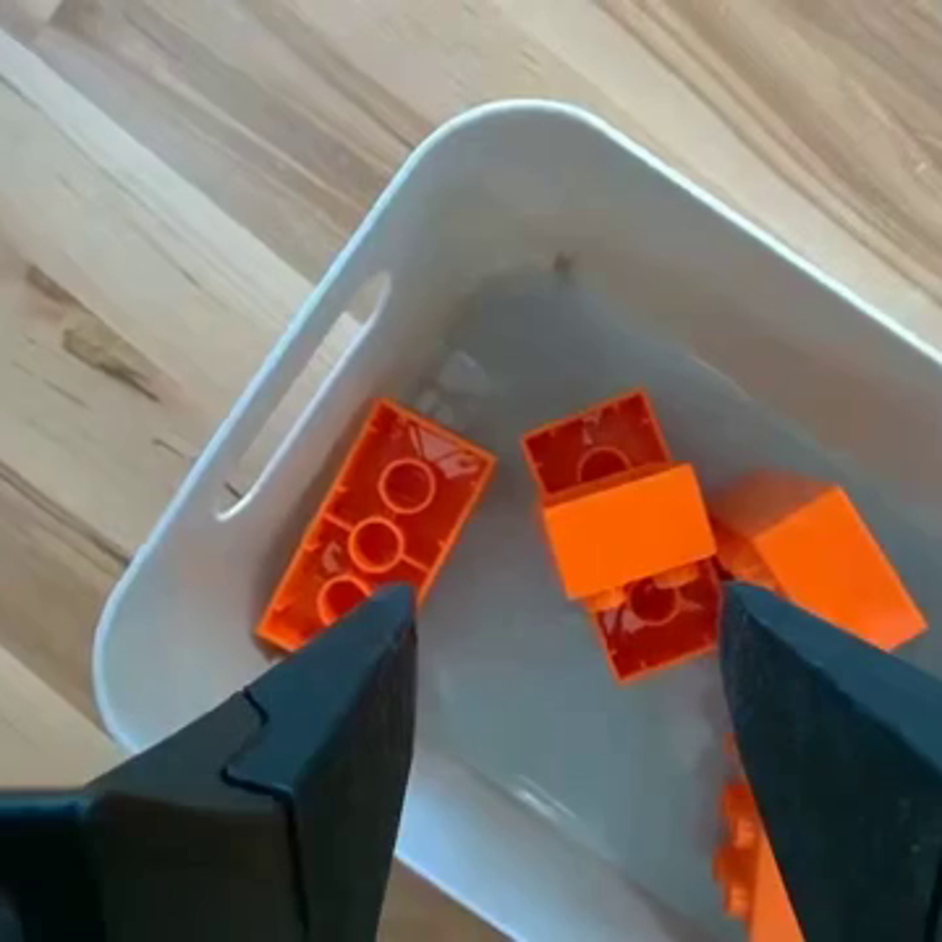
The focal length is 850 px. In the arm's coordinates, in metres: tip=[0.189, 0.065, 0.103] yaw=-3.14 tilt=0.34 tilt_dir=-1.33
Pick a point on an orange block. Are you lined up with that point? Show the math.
Orange block: at (380, 537)
Spot straight below the gripper: (575, 558)
Gap right in the image ≈ -0.047 m
Gap up in the image ≈ 0.000 m
Image right, in the arm's axes = (cos(yaw), sin(yaw)) = (cos(-3.14), sin(-3.14)) = (-1.000, -0.002)
Image up, in the arm's axes = (-sin(yaw), cos(yaw)) = (0.002, -1.000)
Move = gap right × image right + gap up × image up = -0.047 × (-1.000, -0.002) + 0.000 × (0.002, -1.000) = (0.047, 0.000) m
Goal = tip + move = (0.189, 0.065) + (0.047, 0.000) = (0.236, 0.065) m
Length of the move = √(0.047² + 0.000²) = 0.047 m
Lined up (within 0.02 m)? 0.047 ≥ 0.02, so no
